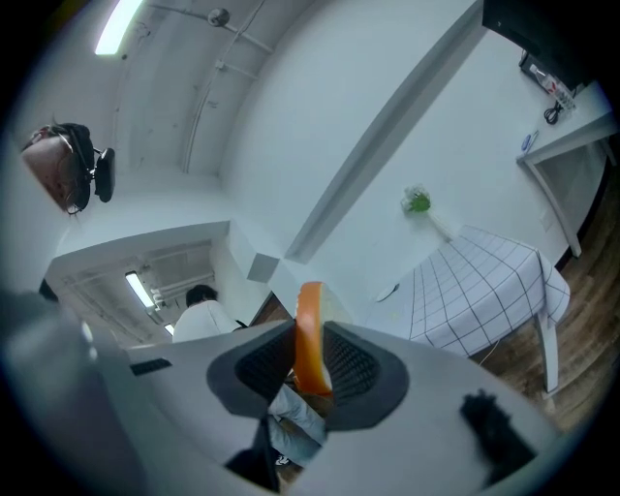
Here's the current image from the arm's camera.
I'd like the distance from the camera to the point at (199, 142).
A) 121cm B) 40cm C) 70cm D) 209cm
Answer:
A
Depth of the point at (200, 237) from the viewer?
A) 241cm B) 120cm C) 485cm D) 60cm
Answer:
B
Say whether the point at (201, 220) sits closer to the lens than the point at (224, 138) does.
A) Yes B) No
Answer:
A
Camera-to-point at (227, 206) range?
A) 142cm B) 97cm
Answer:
A
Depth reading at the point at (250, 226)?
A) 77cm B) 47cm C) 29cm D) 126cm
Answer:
D
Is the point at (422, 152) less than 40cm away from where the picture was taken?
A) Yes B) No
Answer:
B
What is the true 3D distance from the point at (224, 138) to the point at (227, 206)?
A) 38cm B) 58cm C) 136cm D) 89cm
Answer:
D
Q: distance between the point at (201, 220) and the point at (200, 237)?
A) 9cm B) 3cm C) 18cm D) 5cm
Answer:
C
